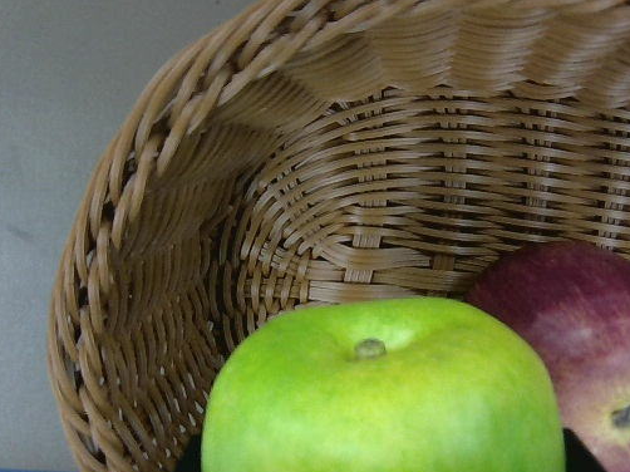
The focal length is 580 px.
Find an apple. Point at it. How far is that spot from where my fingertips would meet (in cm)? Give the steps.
Where the fingertips would meet: pixel (378, 451), depth: about 16.0 cm
Apple: pixel (392, 418), depth: about 12.1 cm
Ahead = object depth - fingertip depth = 12.1 - 16.0 = -3.9 cm
Right of the fingertips: about 0.0 cm
Down from the fingertips: about -2.1 cm
Straight-line distance = sqrt(ahead^2 + right^2 + down^2) = sqrt((-3.9)^2 + 0.0^2 + (-2.1)^2) = 4.4 cm
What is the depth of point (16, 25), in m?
0.21
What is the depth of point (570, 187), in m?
0.22
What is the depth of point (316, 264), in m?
0.22
